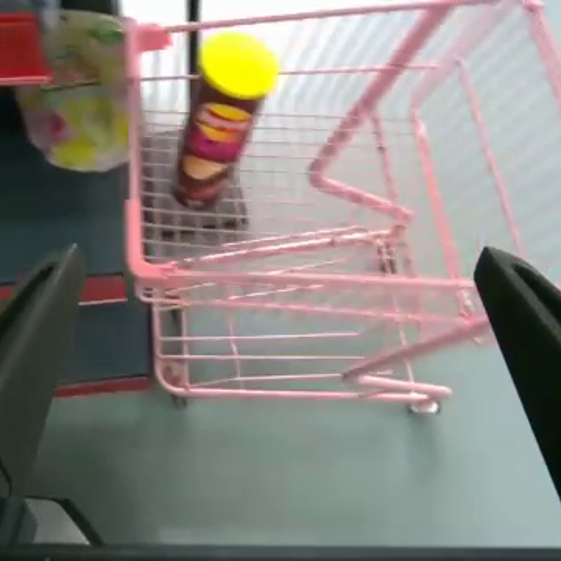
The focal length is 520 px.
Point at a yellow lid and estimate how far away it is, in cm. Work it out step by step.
Location: (237, 63)
Edge pixels: (201, 53), (275, 77)
Apparent size = sqrt((275 - 201)^2 + (77 - 53)^2) = 78 px
True size ≈ 6.5 cm
Depth = focal length * true size / apparent size = 520 * 6.5 / 78 = 43.3 cm
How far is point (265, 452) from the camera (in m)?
1.09
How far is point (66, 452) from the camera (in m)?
1.06
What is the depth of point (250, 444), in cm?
109.8
